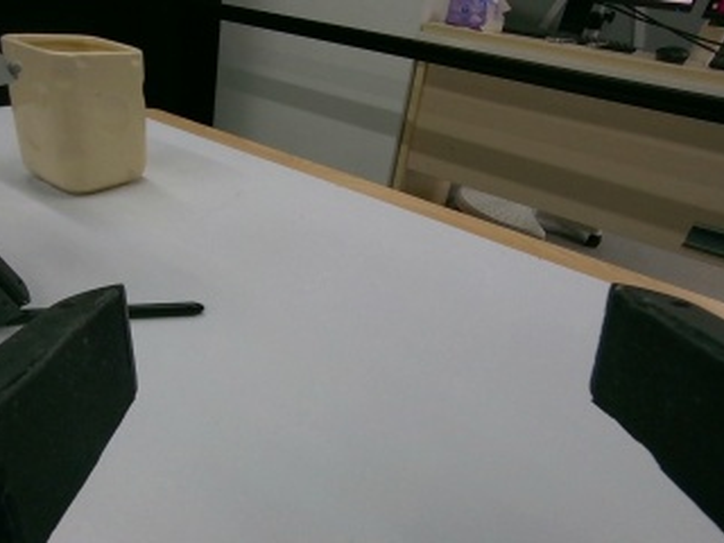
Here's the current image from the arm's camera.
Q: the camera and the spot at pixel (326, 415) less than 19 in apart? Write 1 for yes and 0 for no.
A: 1
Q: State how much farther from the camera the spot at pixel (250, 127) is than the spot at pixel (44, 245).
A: 58.2 in
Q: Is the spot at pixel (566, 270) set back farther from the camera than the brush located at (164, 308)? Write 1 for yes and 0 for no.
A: 1
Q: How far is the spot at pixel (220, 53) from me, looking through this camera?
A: 67.4 in
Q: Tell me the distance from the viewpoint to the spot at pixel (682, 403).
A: 3.0 in
